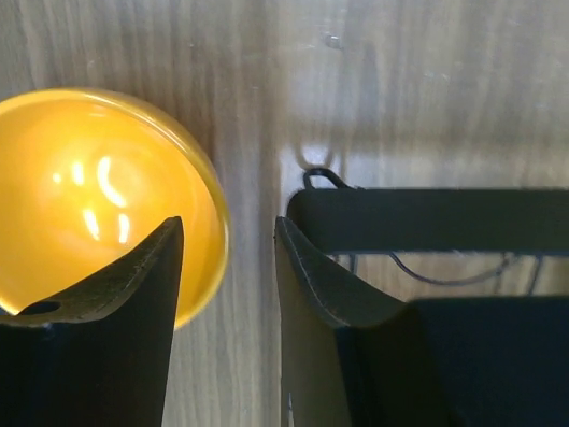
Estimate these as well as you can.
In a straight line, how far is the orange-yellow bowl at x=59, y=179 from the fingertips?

Estimated at 92 millimetres.

